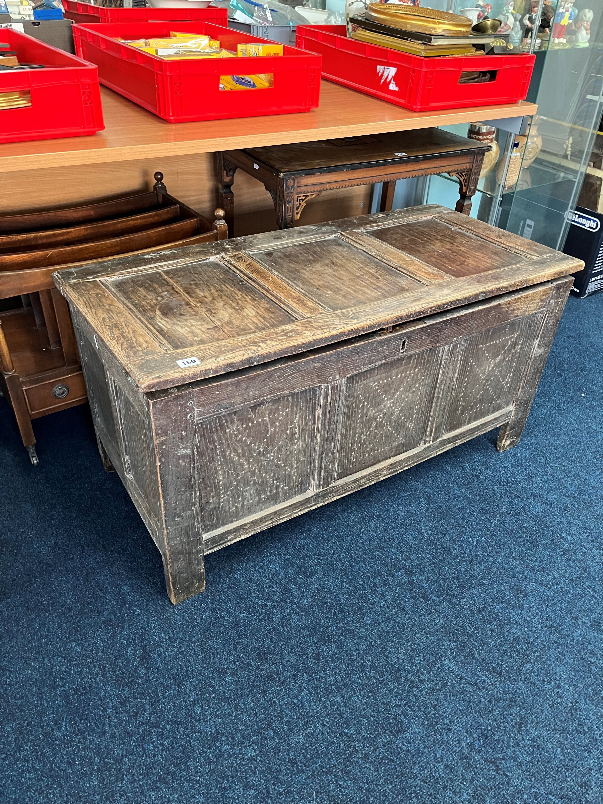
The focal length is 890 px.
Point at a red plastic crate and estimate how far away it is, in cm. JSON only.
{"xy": [198, 75], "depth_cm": 196.7}
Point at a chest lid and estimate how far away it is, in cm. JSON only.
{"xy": [295, 290], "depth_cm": 193.6}
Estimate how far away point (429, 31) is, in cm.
223.5
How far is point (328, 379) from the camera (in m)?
1.891
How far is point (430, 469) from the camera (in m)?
2.369
